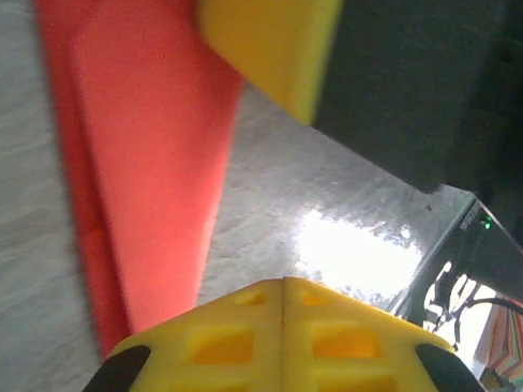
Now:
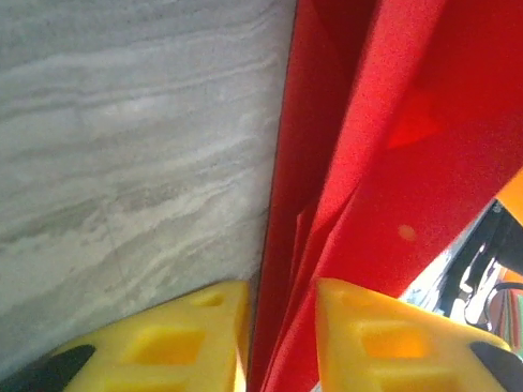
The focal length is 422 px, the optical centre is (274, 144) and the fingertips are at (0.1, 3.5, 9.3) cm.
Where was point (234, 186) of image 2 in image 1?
[34, 251]
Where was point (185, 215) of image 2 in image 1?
out of view
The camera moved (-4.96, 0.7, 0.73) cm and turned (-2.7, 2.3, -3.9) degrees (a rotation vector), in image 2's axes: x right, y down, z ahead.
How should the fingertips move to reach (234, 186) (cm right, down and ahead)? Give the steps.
Same point in image 1: (34, 251)
Lens distortion: small
With the camera's turn undone = (34, 251) rotated by (2.7, -2.3, 3.9) degrees = (7, 215)
Shift in x = 7 - 234 = -227 px
Pixels from centre = 7 - 274 = -267 px
Depth = (focal length * move right - pixels from centre * move ahead) / shift = (422 * (-4.96) - (-267) * 0.73) / (-227) = (-2093.12 - (-194.91)) / (-227) = -1898.21 / (-227) = 8.4 cm
Right of the camera = (x - centre x) * depth / focal length = (234 - 274) * 8.4 / 422 = -0.8 cm
Down from the camera = (y - centre y) * depth / focal length = (186 - 144) * 8.4 / 422 = 0.8 cm
From the fingertips = (right, down, depth) - fingertips = (-0.8, 0.8, 8.4) - (0.1, 3.5, 9.3) = (-0.9, -2.7, -0.9) cm
Would closing now pinch that exact spot? no
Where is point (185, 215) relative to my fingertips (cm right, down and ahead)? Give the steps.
Same point in image 1: out of view, so can't triangulate
Depth by eye ~ 7.5 cm
Right of the camera = (x - centre x) * depth / focal length = (185 - 274) * 7.5 / 422 = -1.6 cm
Down from the camera = (y - centre y) * depth / focal length = (215 - 144) * 7.5 / 422 = 1.3 cm
From the fingertips = (right, down, depth) - fingertips = (-1.6, 1.3, 7.5) - (0.1, 3.5, 9.3) = (-1.7, -2.2, -1.8) cm
Would closing now pinch that exact spot? no
